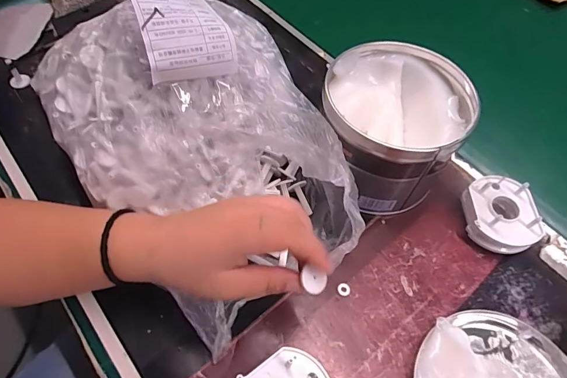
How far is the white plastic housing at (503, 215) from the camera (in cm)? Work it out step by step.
Edges: (464, 216), (541, 216)
Actual size ~ 7.1 cm
Size in the image = 541 - 464 = 77 px
Focal length ~ 390 px
Depth = focal length * actual size / size in the image = 390 * 7.1 / 77 = 36.0 cm
